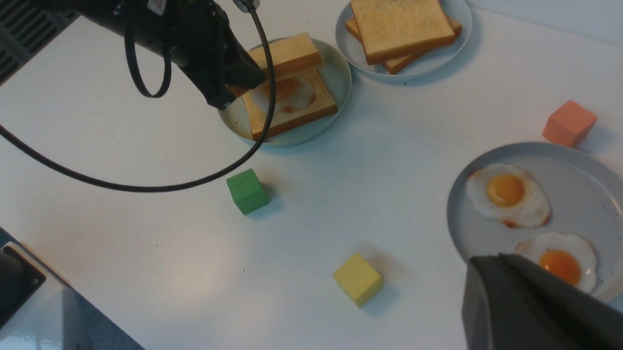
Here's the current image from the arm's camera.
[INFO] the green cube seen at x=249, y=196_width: 0.04m.
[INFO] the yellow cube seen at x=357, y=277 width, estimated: 0.04m.
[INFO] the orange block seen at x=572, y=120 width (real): 0.04m.
